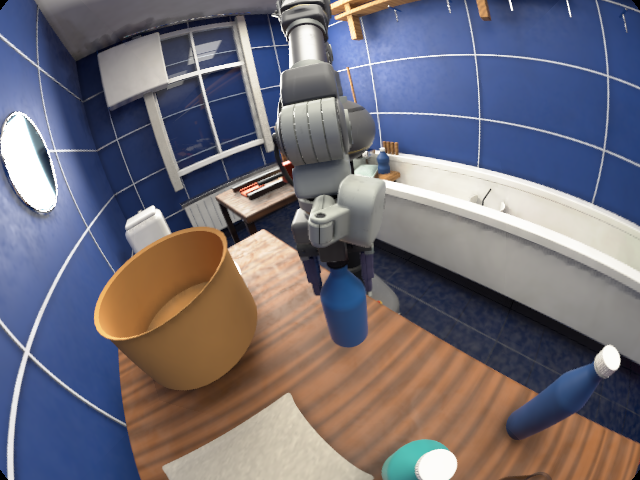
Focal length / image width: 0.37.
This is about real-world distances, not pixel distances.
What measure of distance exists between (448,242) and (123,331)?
152.1 centimetres

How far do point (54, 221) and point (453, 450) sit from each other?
1.436 meters

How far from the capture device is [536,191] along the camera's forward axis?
3.734 ft

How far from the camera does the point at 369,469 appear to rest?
239 millimetres

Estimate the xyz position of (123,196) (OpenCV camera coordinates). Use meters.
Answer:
(-2.002, -0.443, 1.809)

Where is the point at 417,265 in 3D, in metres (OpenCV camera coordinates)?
(0.761, 0.199, 1.740)

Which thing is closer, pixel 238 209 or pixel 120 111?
pixel 238 209

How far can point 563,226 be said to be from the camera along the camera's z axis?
3.422ft

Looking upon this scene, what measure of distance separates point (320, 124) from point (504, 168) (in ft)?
6.120

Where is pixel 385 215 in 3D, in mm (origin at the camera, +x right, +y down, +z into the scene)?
(458, -171, 1613)

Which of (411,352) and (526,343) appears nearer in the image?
(411,352)

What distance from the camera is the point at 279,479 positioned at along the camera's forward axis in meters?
0.221

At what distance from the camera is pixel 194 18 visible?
4.584 ft

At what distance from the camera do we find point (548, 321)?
98.0cm

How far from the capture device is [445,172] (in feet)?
5.620

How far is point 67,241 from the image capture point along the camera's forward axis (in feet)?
2.044

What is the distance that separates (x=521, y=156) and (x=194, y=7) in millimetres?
3098

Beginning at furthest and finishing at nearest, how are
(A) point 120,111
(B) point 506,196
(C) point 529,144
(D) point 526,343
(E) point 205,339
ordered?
(A) point 120,111
(B) point 506,196
(C) point 529,144
(D) point 526,343
(E) point 205,339

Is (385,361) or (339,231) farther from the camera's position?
(385,361)

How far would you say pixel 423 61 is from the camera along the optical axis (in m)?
1.396

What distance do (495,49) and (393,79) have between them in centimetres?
96.0

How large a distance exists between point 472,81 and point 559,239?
1257mm

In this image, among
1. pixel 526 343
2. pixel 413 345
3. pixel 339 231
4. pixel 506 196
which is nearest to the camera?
pixel 339 231
